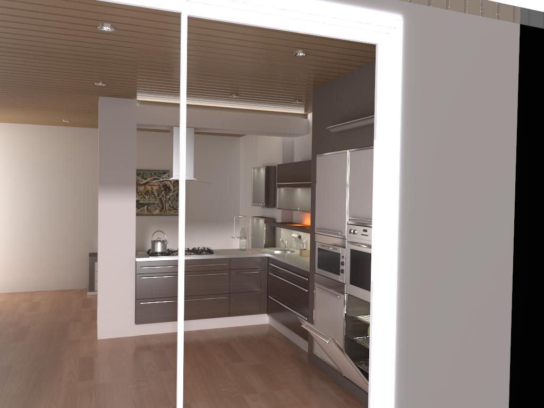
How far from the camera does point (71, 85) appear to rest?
4.66 metres

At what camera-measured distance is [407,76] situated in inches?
99.5

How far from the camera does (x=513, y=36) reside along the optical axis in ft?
9.16

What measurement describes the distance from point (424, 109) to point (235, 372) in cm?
298

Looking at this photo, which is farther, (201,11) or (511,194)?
(511,194)

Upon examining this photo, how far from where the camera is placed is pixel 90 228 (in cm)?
794

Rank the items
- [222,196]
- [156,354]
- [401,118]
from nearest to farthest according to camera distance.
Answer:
[401,118]
[156,354]
[222,196]

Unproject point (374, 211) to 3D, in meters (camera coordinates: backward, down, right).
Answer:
(-2.55, 0.04, 0.55)

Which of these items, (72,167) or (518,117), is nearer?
(518,117)

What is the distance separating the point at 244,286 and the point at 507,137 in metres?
3.73

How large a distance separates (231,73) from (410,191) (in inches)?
85.6

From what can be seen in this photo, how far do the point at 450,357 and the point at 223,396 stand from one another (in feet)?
6.43

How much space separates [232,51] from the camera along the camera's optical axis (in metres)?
3.46

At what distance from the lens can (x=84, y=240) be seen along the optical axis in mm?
7919

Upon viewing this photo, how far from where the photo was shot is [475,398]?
9.07 ft

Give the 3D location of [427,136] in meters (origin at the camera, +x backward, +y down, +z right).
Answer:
(-2.59, -0.37, 0.86)

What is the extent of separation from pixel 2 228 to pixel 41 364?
381 cm

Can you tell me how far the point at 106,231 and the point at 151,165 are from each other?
3.18 m

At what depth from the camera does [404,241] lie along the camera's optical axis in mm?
2551

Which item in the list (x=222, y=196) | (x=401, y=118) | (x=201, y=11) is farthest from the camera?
(x=222, y=196)

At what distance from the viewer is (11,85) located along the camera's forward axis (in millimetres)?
4730

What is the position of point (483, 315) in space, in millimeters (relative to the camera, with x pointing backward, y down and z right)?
(-2769, 654, 1244)
